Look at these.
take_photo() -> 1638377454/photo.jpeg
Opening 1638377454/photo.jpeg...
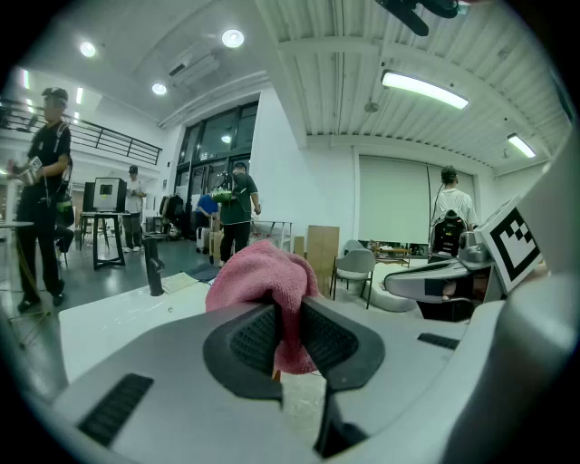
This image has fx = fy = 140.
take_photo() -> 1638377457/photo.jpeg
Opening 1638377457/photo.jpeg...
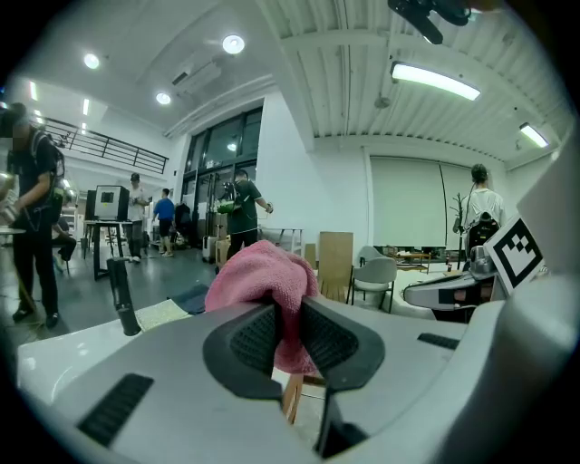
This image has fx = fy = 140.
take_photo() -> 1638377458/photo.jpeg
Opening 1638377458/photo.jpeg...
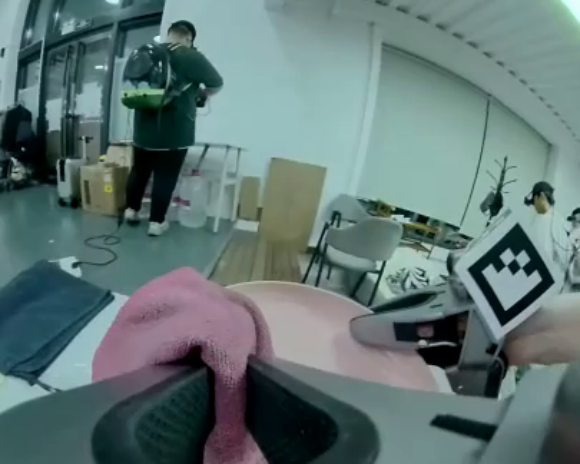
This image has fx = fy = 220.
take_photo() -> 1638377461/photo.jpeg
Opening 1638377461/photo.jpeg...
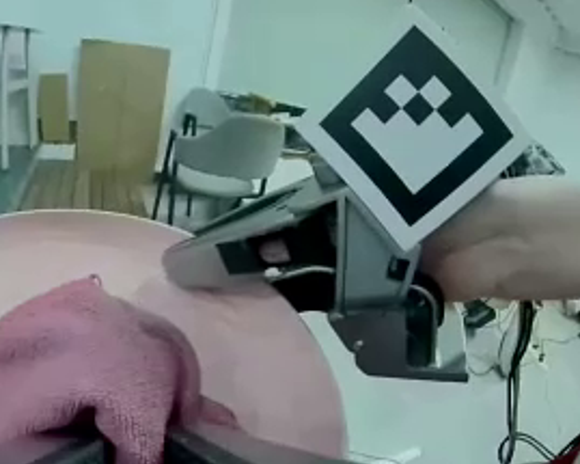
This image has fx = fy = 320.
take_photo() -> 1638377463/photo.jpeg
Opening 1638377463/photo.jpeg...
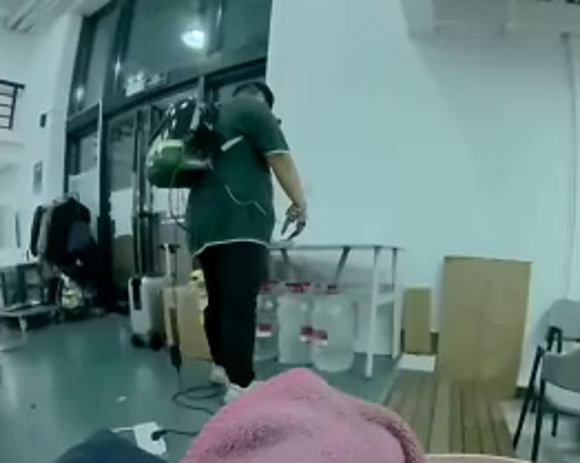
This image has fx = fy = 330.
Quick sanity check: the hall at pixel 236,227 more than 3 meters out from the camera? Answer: No.
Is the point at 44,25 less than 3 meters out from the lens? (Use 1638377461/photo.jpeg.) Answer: Yes.
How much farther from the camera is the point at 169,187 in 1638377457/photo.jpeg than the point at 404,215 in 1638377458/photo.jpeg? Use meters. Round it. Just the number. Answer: 1.2
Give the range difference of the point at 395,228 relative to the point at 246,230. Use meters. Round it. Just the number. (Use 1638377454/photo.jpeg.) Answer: 0.6
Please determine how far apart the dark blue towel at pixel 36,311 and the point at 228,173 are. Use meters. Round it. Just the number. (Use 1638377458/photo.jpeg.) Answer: 2.1
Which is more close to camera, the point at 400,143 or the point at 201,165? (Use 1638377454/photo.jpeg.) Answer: point at 400,143
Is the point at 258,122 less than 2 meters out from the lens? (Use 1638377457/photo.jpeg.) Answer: No.
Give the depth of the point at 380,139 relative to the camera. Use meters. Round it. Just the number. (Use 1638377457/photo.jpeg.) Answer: 2.3
